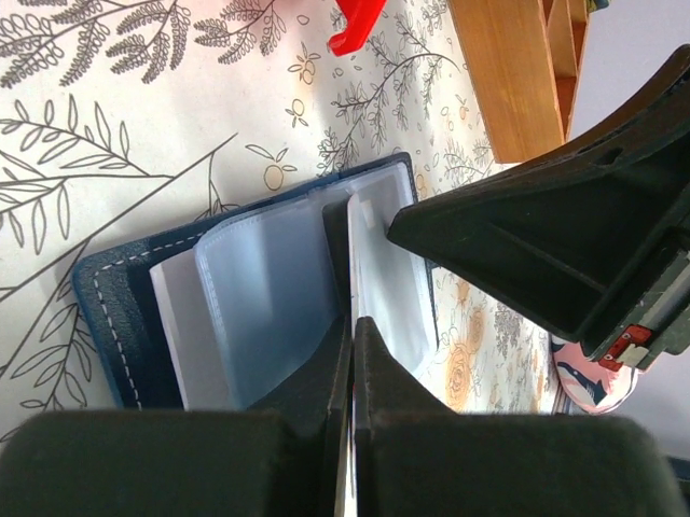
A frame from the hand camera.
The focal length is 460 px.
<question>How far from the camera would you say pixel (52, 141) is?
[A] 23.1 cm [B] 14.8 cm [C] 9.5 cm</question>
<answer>C</answer>
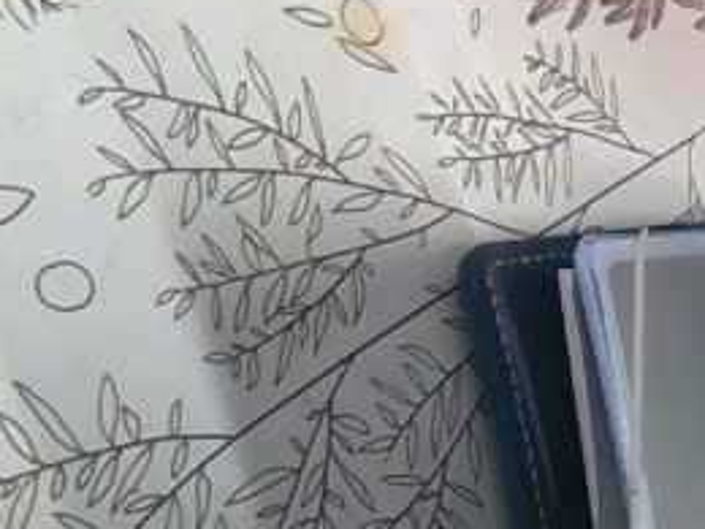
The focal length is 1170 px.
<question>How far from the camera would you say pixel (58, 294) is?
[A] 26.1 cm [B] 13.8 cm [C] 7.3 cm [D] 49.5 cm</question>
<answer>B</answer>
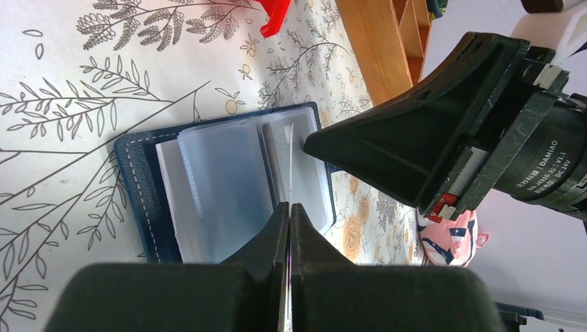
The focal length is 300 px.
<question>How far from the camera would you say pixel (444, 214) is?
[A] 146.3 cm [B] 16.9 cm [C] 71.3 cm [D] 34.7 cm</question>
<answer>B</answer>
